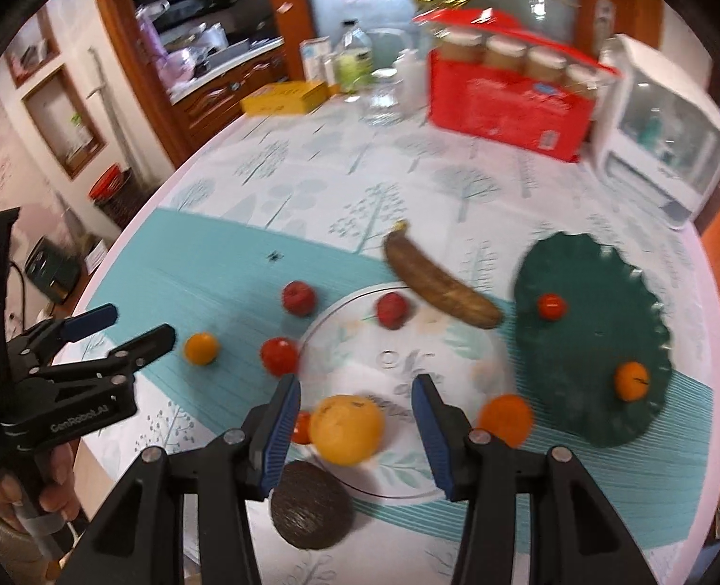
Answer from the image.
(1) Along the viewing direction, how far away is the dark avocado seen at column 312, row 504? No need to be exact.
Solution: Looks like 15 cm.
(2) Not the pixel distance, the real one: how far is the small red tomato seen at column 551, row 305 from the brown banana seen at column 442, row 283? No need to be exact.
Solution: roughly 11 cm
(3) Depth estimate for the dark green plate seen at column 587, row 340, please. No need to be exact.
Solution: Around 23 cm.
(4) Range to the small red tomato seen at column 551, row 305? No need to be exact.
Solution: 23 cm, roughly.
